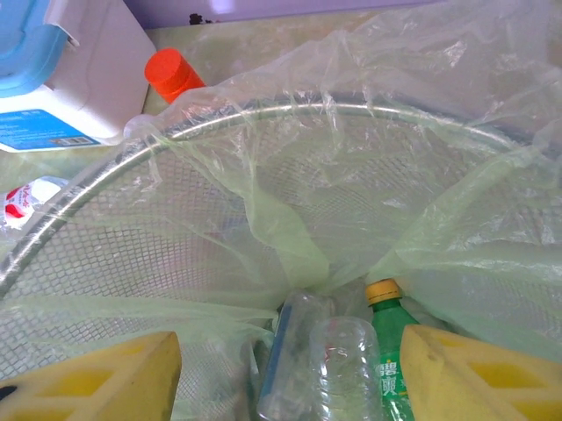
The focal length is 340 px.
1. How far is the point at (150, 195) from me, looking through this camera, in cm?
14.1
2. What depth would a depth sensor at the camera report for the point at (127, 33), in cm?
48.9
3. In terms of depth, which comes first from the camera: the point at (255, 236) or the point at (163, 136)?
point at (163, 136)
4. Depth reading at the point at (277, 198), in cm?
15.9
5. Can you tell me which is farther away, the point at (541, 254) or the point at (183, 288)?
point at (183, 288)
